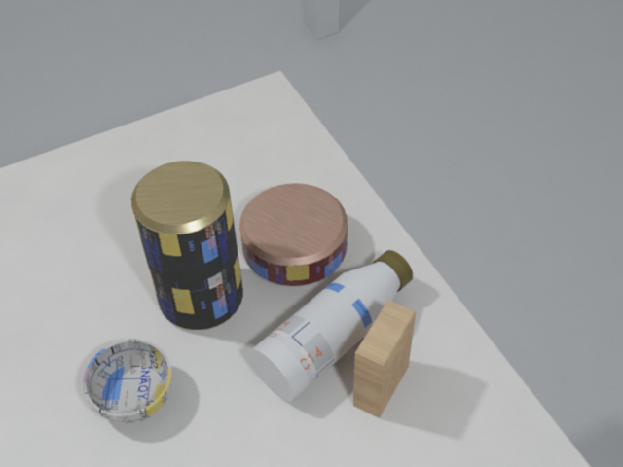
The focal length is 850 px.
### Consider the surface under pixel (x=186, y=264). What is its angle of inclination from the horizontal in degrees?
Roughly 90°.

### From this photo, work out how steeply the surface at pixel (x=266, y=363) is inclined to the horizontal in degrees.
Roughly 89°.

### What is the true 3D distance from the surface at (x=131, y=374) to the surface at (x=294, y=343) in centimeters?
Roughly 12.5cm.

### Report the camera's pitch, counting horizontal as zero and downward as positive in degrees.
Roughly 50°.

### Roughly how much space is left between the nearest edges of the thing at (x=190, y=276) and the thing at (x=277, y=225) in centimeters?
Roughly 1.2cm.

